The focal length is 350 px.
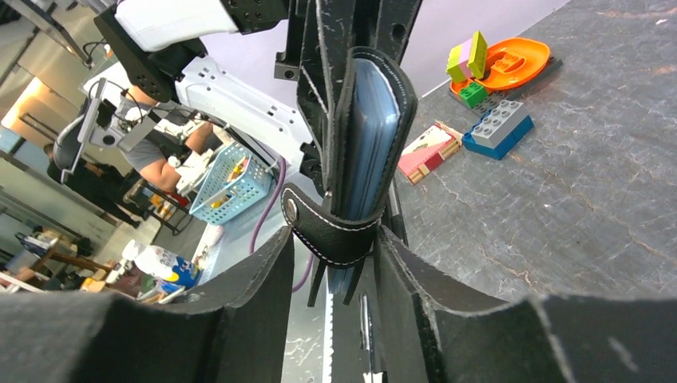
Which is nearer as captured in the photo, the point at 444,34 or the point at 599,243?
the point at 599,243

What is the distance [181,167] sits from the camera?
1362mm

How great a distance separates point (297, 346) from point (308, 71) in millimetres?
372

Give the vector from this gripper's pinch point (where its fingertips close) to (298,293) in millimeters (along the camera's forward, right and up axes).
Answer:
(371, -55, -135)

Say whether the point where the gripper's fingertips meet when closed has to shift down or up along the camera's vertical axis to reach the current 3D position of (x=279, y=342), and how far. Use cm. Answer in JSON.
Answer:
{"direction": "down", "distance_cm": 2.6}

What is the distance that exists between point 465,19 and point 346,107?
2.174 feet

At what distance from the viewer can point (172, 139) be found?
4.407 feet

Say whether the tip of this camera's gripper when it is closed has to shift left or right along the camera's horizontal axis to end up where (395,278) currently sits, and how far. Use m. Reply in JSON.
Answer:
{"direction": "right", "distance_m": 0.017}

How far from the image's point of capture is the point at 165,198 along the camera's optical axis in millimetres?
4124

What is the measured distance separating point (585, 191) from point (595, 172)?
0.94 inches

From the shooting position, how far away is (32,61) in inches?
169.83

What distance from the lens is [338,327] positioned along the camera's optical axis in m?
0.427

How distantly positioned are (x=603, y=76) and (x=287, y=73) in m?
0.415

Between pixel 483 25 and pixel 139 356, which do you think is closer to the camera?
pixel 139 356

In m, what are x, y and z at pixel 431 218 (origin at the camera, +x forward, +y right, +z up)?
(0.452, 0.124, -0.033)

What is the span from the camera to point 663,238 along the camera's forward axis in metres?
0.274

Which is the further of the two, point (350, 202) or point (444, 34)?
point (444, 34)

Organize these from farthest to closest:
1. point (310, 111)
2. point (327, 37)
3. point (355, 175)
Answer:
point (310, 111) → point (327, 37) → point (355, 175)

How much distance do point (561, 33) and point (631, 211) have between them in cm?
35.3

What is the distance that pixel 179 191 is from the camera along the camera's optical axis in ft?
4.624

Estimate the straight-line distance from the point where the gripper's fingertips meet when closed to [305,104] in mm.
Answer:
97

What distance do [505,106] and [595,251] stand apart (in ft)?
0.695

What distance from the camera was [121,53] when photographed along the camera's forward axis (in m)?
0.423

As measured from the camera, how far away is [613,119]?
0.371 metres

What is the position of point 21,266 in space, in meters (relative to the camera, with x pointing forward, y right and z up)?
(4.030, -3.715, -0.865)

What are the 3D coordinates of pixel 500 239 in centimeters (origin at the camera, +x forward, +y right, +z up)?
(36.6, 17.4, -5.0)

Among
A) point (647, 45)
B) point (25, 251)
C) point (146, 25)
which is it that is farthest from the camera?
point (25, 251)
